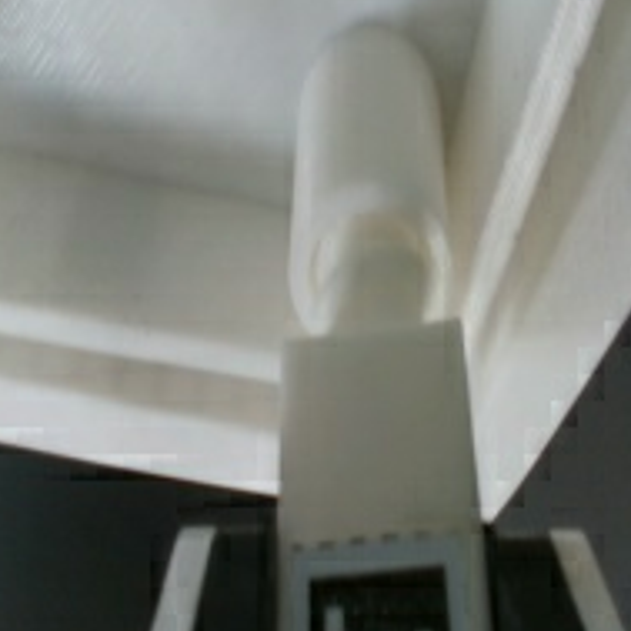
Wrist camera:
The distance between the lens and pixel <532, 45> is 9.0 cm.
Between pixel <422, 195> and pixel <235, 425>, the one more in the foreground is pixel <422, 195>.
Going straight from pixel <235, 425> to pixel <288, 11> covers 6.0 cm.
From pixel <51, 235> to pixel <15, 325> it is 1.4 cm.
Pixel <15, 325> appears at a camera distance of 12.6 cm.
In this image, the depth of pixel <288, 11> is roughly 10.9 cm.
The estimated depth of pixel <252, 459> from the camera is 14.2 cm.
